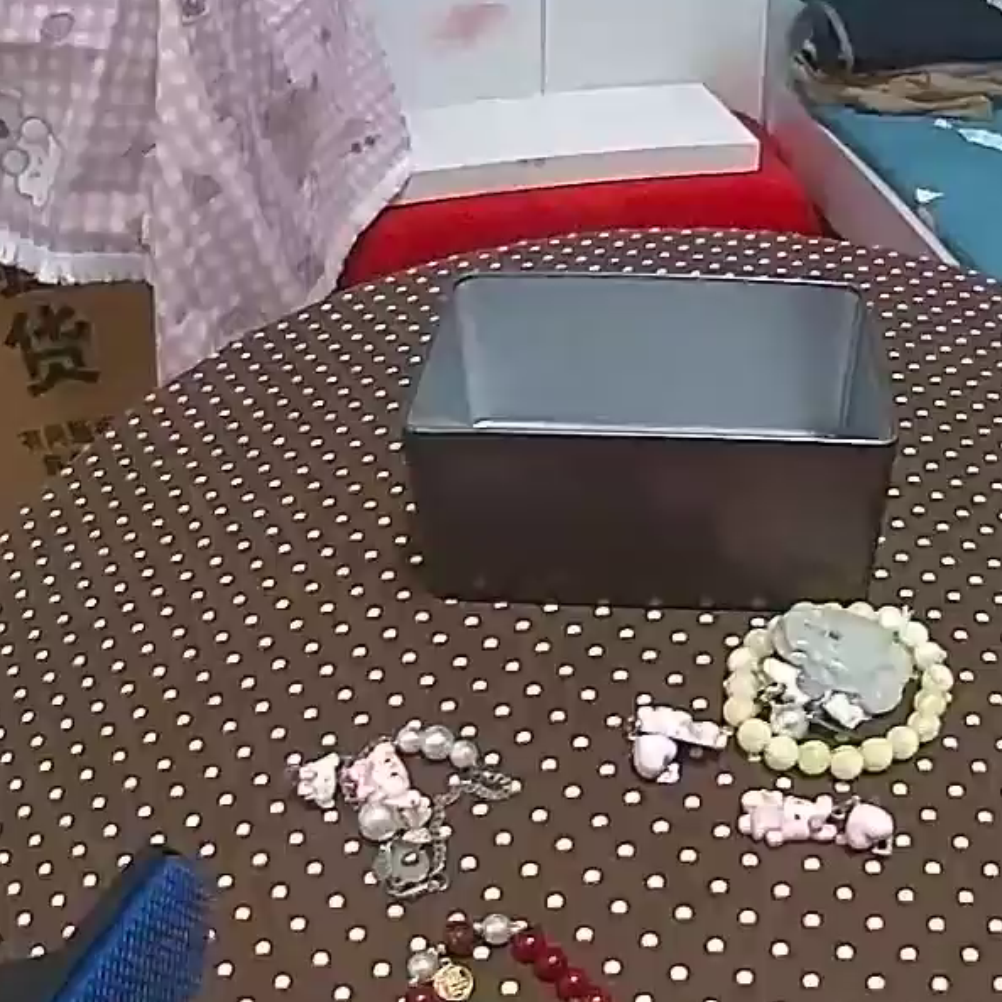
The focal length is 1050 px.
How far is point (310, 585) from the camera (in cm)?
34.8
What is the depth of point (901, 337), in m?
0.465
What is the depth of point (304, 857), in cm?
27.1
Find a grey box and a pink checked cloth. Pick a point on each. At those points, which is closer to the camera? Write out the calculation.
Grey box: pixel (612, 438), depth ≈ 29.7 cm
Pink checked cloth: pixel (132, 78), depth ≈ 78.2 cm
Depths: 29.7 < 78.2
Answer: grey box
